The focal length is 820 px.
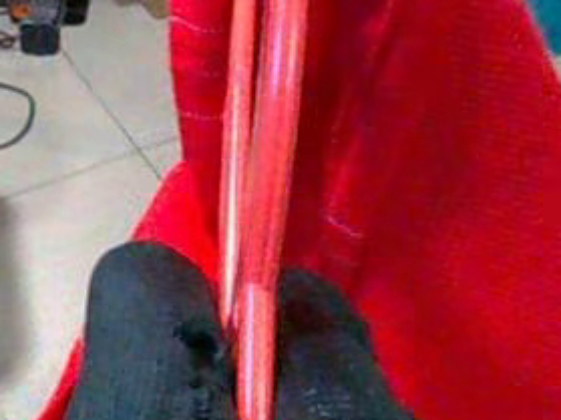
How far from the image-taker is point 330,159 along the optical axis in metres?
0.119

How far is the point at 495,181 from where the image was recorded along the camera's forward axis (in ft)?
0.365

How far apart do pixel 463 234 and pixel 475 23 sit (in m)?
0.029

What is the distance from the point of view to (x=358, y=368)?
0.072 meters

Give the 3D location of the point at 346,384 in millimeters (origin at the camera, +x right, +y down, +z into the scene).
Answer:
(5, 15, 69)

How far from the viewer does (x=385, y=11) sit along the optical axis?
105 millimetres

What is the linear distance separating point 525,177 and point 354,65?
26 millimetres

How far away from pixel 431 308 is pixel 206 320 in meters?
0.058

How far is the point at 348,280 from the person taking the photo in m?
0.126

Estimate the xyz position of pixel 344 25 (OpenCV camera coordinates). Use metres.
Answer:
(0.008, -0.024, 0.107)

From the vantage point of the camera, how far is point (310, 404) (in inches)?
2.64

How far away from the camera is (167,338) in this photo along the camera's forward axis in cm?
6.9

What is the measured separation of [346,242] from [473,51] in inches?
1.32

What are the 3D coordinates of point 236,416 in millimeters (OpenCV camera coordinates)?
(-4, 17, 66)

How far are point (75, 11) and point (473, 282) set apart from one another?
0.701 ft

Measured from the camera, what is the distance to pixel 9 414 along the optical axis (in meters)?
1.050

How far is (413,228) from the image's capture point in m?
0.119
